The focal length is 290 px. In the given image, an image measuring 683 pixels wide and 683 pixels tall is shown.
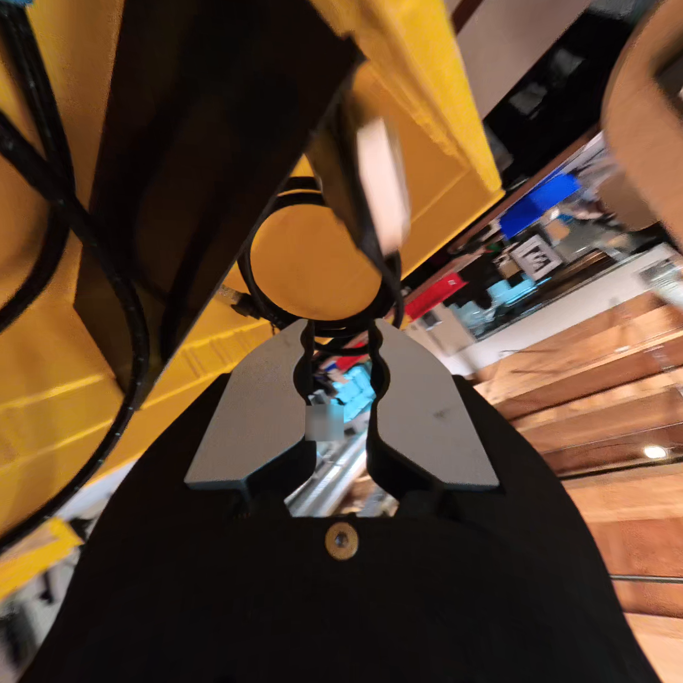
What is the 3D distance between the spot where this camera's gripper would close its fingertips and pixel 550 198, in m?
1.522

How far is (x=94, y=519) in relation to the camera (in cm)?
130.6

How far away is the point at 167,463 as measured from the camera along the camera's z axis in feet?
0.218

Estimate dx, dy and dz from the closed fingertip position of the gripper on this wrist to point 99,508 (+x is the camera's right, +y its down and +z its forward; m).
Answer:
(-1.181, 0.821, 1.251)

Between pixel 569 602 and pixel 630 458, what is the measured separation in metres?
4.548

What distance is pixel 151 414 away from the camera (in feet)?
0.579

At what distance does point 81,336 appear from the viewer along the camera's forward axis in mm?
167

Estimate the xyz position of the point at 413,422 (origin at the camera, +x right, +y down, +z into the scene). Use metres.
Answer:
(0.019, 0.022, 0.077)

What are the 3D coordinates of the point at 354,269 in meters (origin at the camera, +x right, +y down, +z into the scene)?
(0.010, -0.056, 0.221)

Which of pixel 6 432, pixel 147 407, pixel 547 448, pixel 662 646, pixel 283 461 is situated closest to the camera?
pixel 283 461

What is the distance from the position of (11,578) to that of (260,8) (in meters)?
1.291

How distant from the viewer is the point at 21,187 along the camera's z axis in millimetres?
107

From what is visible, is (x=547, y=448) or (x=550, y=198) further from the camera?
(x=547, y=448)

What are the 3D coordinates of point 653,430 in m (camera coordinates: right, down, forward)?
(3.503, 1.001, 3.219)

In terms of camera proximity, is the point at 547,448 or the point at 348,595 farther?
the point at 547,448

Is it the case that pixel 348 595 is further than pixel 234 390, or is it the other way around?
pixel 234 390

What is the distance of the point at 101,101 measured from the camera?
0.100 metres

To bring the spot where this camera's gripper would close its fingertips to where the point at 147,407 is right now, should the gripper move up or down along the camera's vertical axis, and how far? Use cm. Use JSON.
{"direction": "down", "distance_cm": 4.8}

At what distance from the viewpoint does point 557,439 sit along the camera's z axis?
12.670ft

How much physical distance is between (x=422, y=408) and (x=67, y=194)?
127 millimetres

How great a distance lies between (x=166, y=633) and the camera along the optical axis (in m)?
0.040

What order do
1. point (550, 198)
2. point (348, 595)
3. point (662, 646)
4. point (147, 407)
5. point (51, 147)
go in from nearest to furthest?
point (348, 595) < point (51, 147) < point (147, 407) < point (550, 198) < point (662, 646)

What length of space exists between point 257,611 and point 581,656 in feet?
0.147

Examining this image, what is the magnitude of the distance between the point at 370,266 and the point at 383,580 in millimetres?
194

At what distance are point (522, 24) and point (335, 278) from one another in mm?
234

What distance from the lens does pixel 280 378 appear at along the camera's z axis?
92mm

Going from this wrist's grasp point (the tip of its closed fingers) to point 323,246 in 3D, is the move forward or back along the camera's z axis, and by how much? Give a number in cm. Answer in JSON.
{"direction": "forward", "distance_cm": 8.2}
